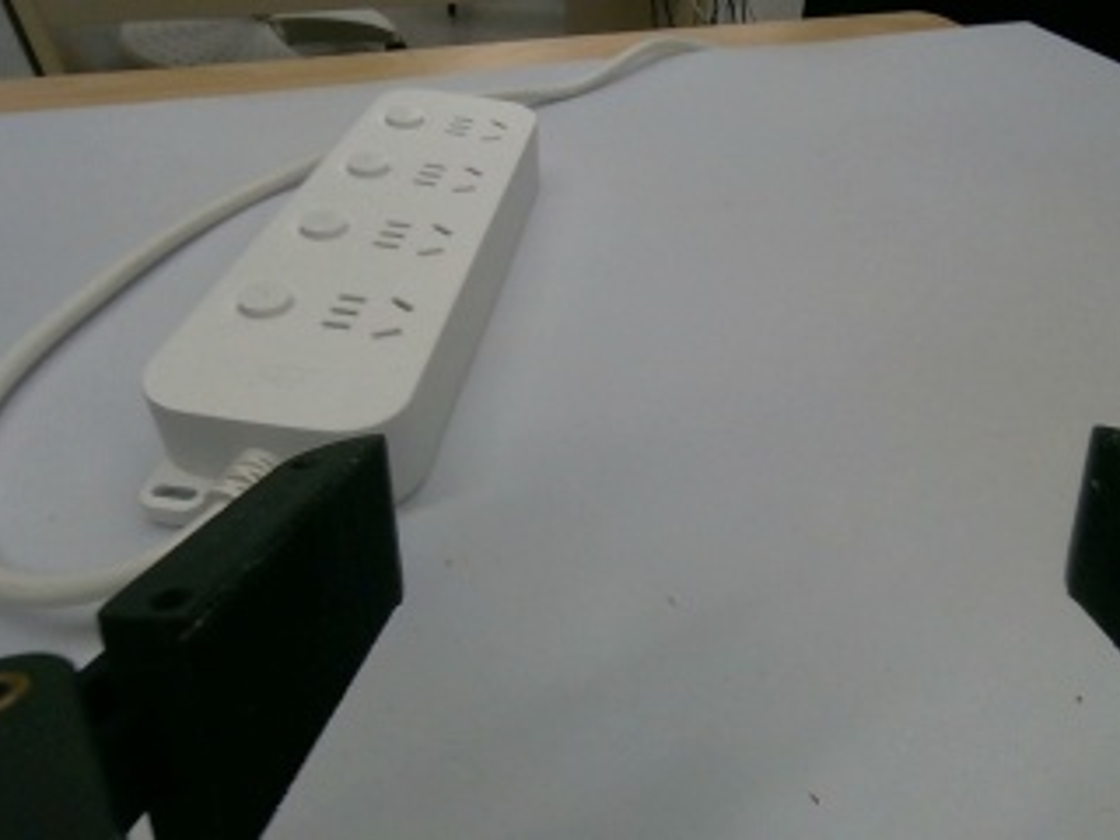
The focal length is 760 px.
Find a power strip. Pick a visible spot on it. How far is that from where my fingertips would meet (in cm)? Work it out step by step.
Where the fingertips would meet: pixel (719, 470), depth ≈ 11.4 cm
Power strip: pixel (316, 358), depth ≈ 20.0 cm
Ahead = object depth - fingertip depth = 20.0 - 11.4 = 8.6 cm
Right of the fingertips ≈ -9.9 cm
Down from the fingertips ≈ -2.4 cm
Distance = √(ahead² + right² + down²) = √(8.6² + (-9.9)² + (-2.4)²) = 13.3 cm
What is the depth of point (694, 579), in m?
0.204
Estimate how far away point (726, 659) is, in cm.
18.8
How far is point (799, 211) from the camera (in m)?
0.352
